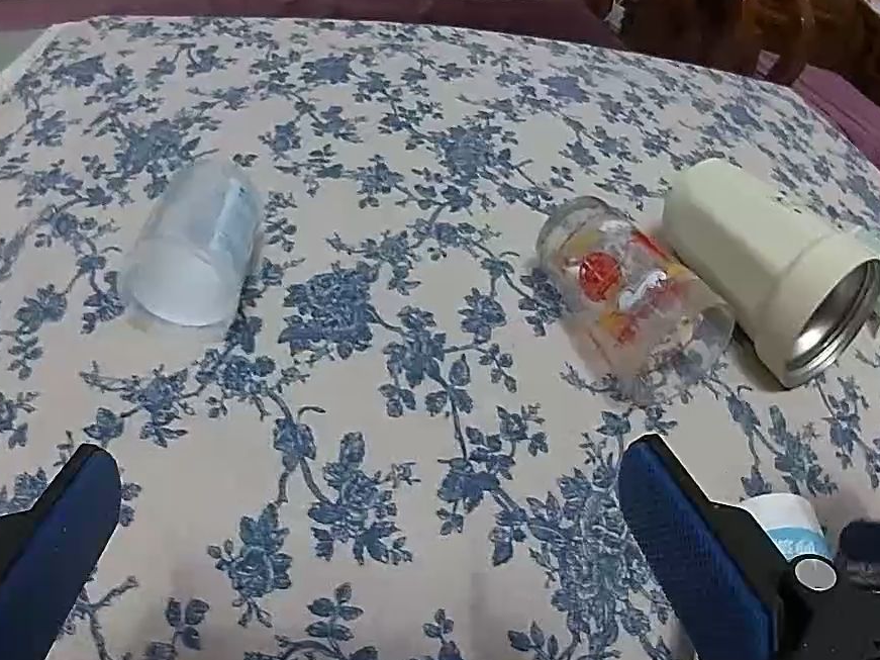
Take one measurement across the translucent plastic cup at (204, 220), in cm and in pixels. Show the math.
Actual size ~ 8.8 cm
Edges: (167, 322), (226, 163)
Size in the image = sqrt((226 - 167)**2 + (322 - 163)**2) = 170 px
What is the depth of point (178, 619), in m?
0.191
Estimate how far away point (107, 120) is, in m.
0.445
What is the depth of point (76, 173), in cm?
38.9
